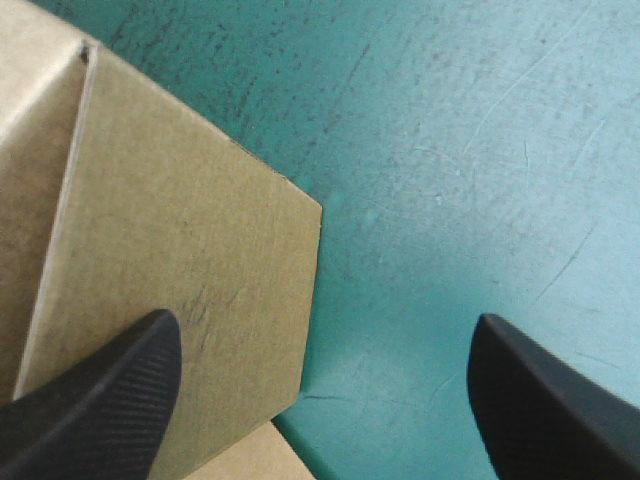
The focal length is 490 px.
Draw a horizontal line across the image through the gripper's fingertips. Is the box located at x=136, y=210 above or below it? Above.
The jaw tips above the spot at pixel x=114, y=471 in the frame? Yes.
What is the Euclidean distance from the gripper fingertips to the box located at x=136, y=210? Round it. 0.05 m.
